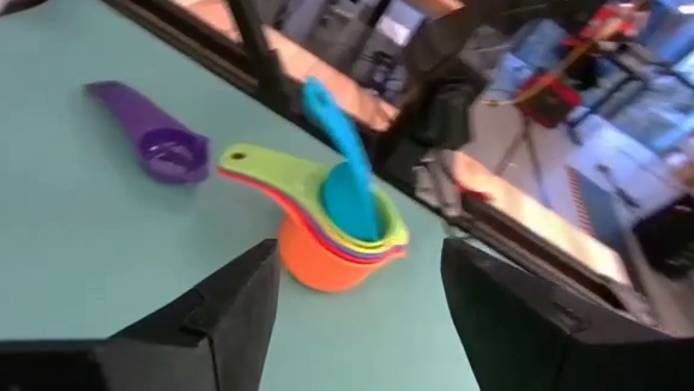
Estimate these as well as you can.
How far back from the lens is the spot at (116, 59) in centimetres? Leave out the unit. 34.1
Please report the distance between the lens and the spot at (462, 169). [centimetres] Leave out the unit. 51.9
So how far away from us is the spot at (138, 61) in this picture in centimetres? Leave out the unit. 35.2
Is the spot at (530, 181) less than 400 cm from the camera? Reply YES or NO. YES
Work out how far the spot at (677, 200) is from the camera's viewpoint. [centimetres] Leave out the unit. 282.2
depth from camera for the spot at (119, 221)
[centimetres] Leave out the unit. 25.5
